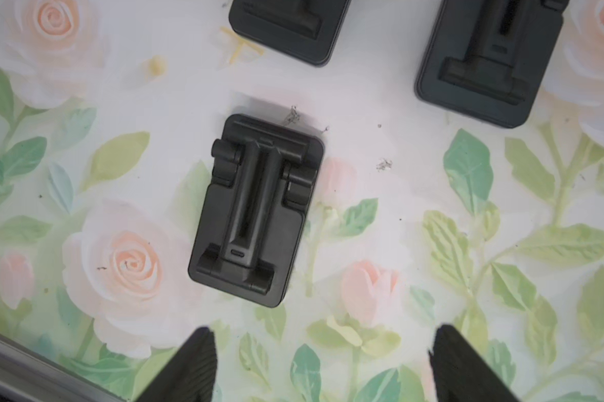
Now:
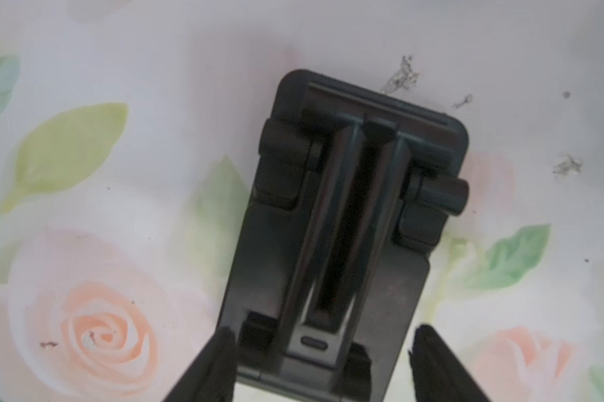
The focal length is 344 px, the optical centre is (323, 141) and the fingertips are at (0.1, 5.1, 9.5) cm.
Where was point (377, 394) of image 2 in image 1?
[276, 289]
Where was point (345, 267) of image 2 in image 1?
[252, 214]
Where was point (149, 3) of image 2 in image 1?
[162, 81]
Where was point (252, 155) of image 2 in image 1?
[211, 158]
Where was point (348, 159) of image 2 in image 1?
[249, 157]
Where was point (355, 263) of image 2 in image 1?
[256, 211]
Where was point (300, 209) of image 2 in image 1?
[231, 184]
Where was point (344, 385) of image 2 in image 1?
[253, 279]
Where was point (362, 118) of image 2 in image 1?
[256, 138]
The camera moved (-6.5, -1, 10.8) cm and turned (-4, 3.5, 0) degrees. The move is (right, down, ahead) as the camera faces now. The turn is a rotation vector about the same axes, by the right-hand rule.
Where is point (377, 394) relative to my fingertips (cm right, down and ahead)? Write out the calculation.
Same point in image 1: (276, 289)
Lens distortion: small
Without the rotation = (276, 289) rotated by (4, -3.5, 0) degrees = (256, 263)
Disparity in y = 263 - 394 = -131 px
Pixels from centre = 263 - 141 = 122 px
Depth = (focal length × move down - pixels from centre × move ahead) / disparity = (344 × (-1) - 122 × 10.8) / (-131) = (-344 - 1317.6) / (-131) = -1661.6 / (-131) = 12.7 cm
Right of the camera ≈ 2.0 cm
Down from the camera ≈ 8.7 cm
From the fingertips = (right, down, depth) - fingertips = (2.0, 8.7, 12.7) - (0.1, 5.1, 9.5) = (1.9, 3.6, 3.2) cm
If I closed now, would that point be between the fingertips? no
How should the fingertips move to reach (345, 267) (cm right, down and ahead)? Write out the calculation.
Same point in image 1: (252, 214)
Lens distortion: small
Without the rotation = (252, 214) rotated by (4, -3.5, 0) degrees = (231, 190)
Disparity in x = 231 - 345 = -114 px
Pixels from centre = 231 - 323 = -92 px
Depth = (focal length × move right - pixels from centre × move ahead) / disparity = (344 × (-6.5) - (-92) × 10.8) / (-114) = (-2236 - (-993.6)) / (-114) = -1242.4 / (-114) = 10.9 cm
Right of the camera ≈ 0.7 cm
Down from the camera ≈ 3.7 cm
From the fingertips = (right, down, depth) - fingertips = (0.7, 3.7, 10.9) - (0.1, 5.1, 9.5) = (0.6, -1.4, 1.4) cm
If I closed now, would that point be between the fingertips? no
